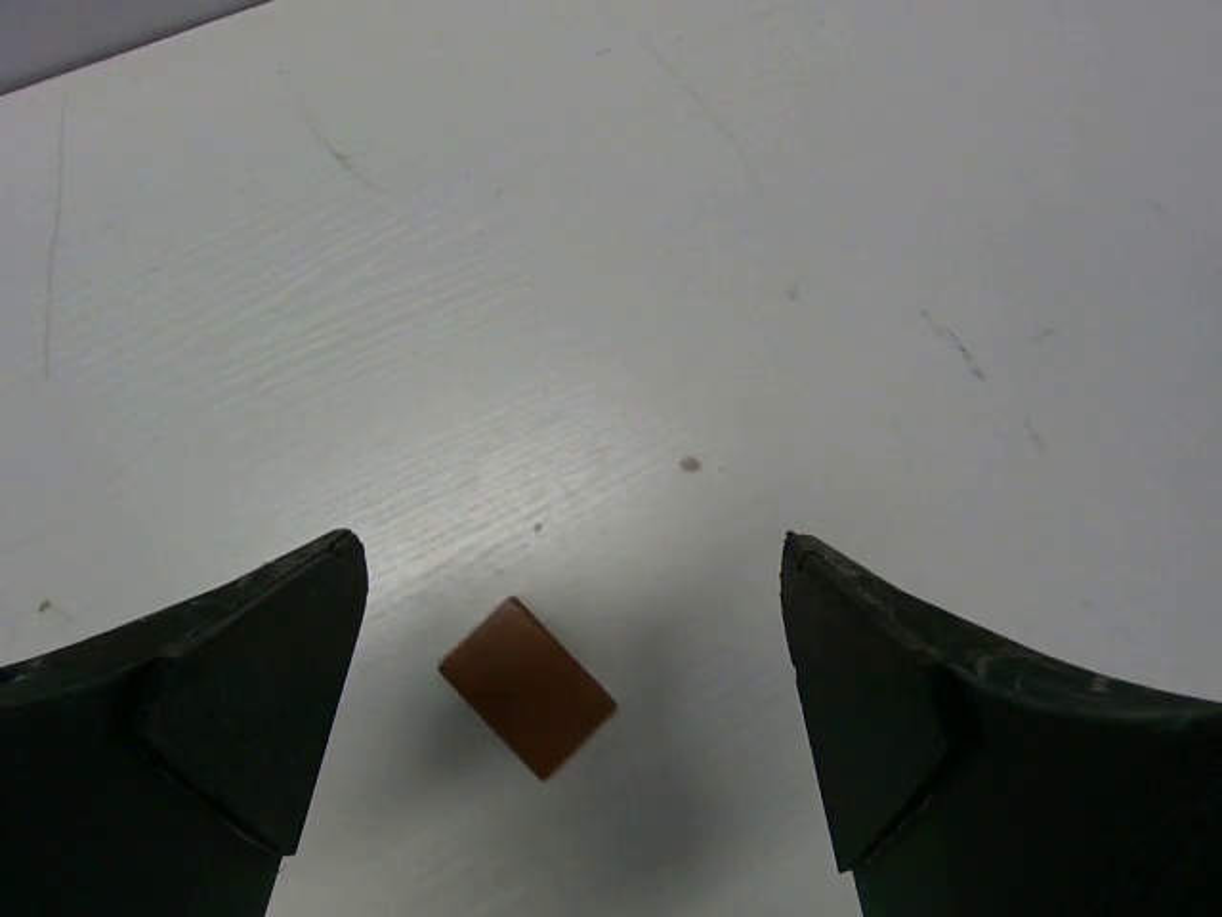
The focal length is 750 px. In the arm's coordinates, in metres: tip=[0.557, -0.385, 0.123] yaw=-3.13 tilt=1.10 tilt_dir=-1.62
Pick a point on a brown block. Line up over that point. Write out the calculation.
Brown block: pixel (510, 669)
Where the gripper would land: (544, 580)
Gap right in the image ≈ -0.010 m
Gap up in the image ≈ -0.027 m
Image right, in the arm's axes = (cos(yaw), sin(yaw)) = (cos(-3.13), sin(-3.13)) = (-1.000, -0.012)
Image up, in the arm's axes = (-sin(yaw), cos(yaw)) = (0.012, -1.000)
Move = gap right * image right + gap up * image up = -0.010 * (-1.000, -0.012) + (-0.027) * (0.012, -1.000) = (0.010, 0.027) m
Target = tip + move = (0.557, -0.385) + (0.010, 0.027) = (0.567, -0.358) m
Length of the move = sqrt(0.010^2 + 0.027^2) = 0.029 m
Lined up already (within 0.02 m)? 0.029 >= 0.02, so no
